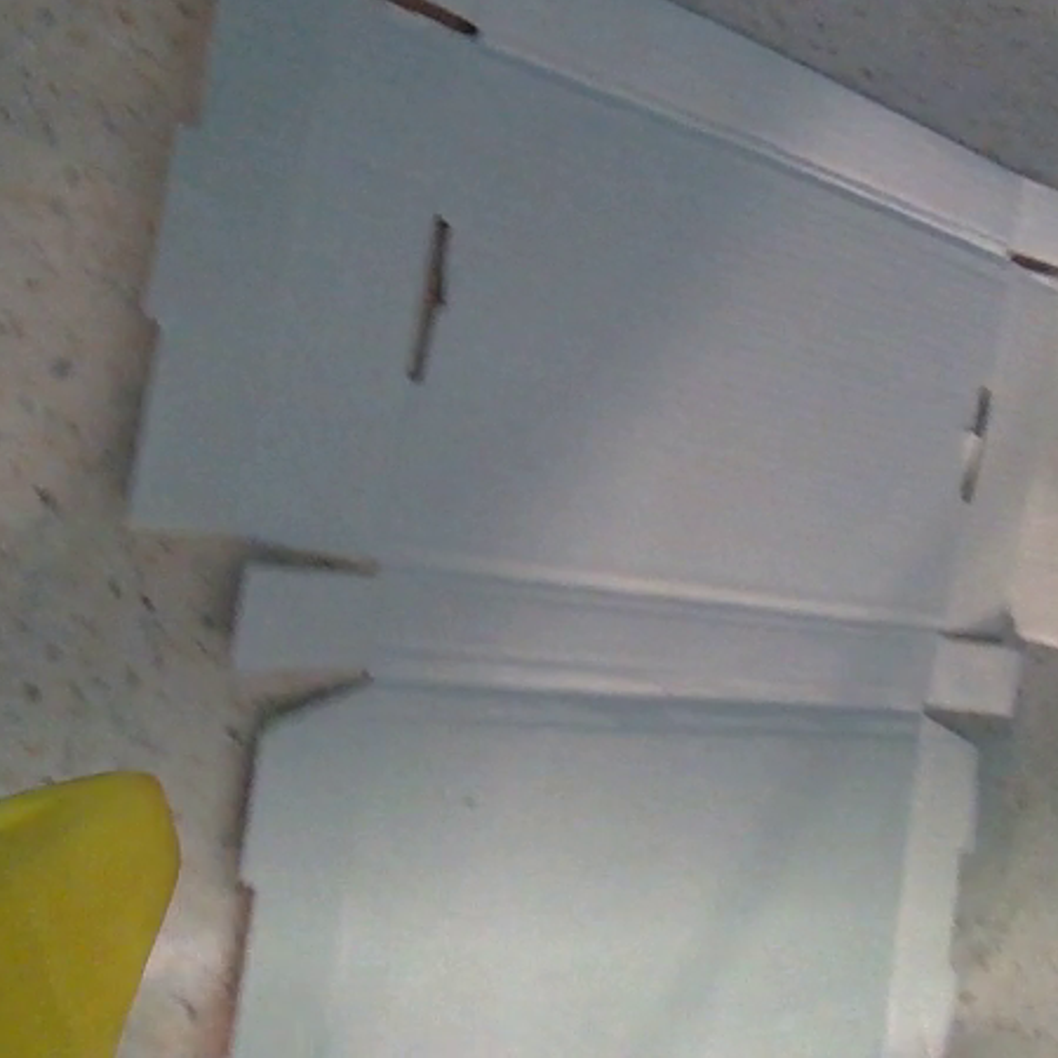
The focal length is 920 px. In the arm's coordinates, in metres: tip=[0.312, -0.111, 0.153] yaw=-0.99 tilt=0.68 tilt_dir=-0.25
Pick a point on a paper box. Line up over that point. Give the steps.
Paper box: pixel (635, 400)
Where the gripper would land: (322, 619)
Offset right in the image ~ 0.084 m
Offset up in the image ~ 0.054 m
Image right, in the arm's axes = (cos(yaw), sin(yaw)) = (cos(-0.99), sin(-0.99)) = (0.549, -0.836)
Image up, in the arm's axes = (-sin(yaw), cos(yaw)) = (0.836, 0.549)
Move = offset right * image right + offset up * image up = 0.084 * (0.549, -0.836) + 0.054 * (0.836, 0.549) = (0.091, -0.041) m
New position = tip + move = (0.312, -0.111) + (0.091, -0.041) = (0.403, -0.152) m
Distance to move = sqrt(0.091**2 + (-0.041)**2) = 0.100 m
Lined up to begin with (within 0.02 m)? 0.100 >= 0.02, so no
